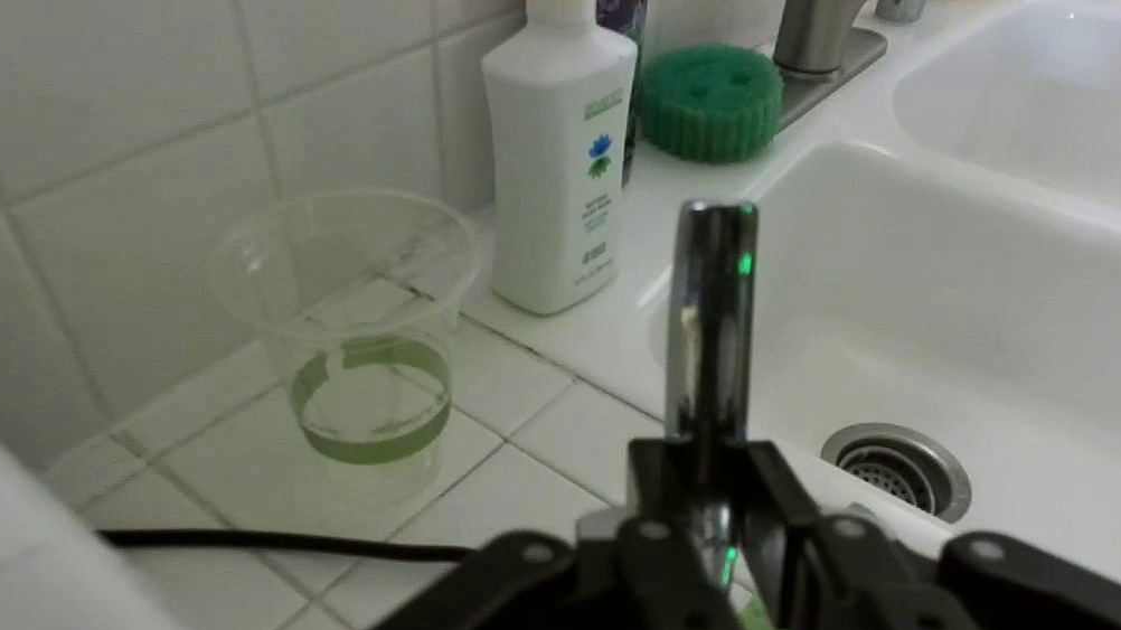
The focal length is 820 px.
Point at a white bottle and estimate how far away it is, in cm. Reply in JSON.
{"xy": [562, 68], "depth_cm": 36.3}
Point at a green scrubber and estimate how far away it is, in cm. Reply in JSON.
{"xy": [712, 85], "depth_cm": 57.8}
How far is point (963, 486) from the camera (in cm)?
63.9
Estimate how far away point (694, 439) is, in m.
0.166
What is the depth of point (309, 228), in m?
0.328
